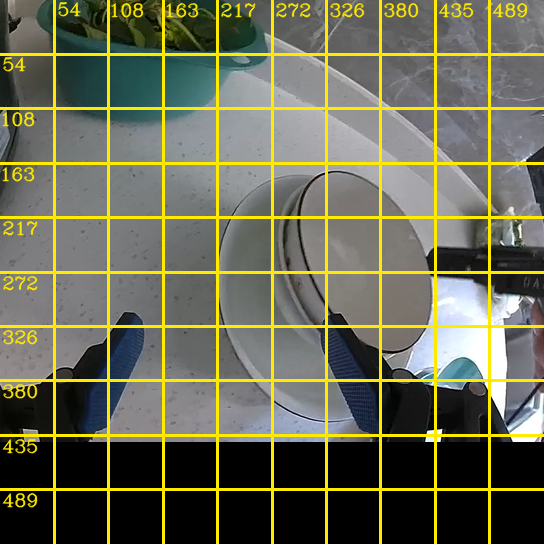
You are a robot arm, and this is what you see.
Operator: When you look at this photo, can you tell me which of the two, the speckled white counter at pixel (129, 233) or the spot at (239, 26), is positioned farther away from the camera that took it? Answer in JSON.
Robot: {"estimate": "spot at (239, 26)"}
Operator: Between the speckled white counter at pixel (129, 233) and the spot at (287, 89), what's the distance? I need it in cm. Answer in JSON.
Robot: {"estimate_cm": 30.2}
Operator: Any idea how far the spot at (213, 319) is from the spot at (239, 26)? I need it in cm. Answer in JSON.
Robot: {"estimate_cm": 28.2}
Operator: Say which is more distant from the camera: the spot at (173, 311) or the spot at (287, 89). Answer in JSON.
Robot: {"estimate": "spot at (287, 89)"}
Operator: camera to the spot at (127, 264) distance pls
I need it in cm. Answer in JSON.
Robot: {"estimate_cm": 17.7}
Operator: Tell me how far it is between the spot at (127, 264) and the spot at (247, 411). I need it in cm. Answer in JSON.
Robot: {"estimate_cm": 13.5}
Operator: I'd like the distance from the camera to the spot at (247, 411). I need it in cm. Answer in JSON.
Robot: {"estimate_cm": 17.0}
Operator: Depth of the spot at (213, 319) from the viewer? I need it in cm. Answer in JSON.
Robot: {"estimate_cm": 18.9}
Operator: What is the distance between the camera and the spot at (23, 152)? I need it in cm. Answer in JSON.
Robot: {"estimate_cm": 16.4}
